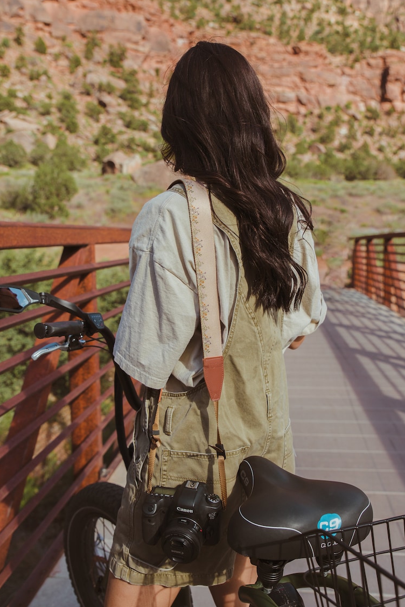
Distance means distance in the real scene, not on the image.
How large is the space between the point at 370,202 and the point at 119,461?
27185mm

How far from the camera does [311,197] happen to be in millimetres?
26938

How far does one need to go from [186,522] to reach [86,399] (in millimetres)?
1691

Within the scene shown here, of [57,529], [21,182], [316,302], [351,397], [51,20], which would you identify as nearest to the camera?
[316,302]

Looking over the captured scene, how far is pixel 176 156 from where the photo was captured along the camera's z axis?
1.16 m

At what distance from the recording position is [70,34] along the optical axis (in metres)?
54.8

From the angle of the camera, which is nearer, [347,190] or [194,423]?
[194,423]

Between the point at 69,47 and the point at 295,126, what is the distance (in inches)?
1045

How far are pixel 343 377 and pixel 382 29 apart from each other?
8302 centimetres

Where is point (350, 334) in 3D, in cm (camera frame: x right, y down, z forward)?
(184, 39, 605)

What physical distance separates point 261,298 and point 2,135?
43.3m

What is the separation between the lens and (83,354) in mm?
2474

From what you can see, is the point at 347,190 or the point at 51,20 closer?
the point at 347,190

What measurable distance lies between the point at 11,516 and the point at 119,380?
81cm

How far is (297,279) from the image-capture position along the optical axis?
1.16 m

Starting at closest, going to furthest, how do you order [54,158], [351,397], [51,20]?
1. [351,397]
2. [54,158]
3. [51,20]

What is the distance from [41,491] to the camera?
6.52 ft

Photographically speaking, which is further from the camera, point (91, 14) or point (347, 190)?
point (91, 14)

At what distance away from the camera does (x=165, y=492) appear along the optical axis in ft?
3.47

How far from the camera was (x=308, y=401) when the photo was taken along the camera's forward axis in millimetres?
3833

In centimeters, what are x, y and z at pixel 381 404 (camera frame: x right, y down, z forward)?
(134, 76, 363)

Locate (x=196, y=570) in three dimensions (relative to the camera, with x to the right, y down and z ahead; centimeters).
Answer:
(-1, 62, 112)

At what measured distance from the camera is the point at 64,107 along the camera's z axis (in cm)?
4552
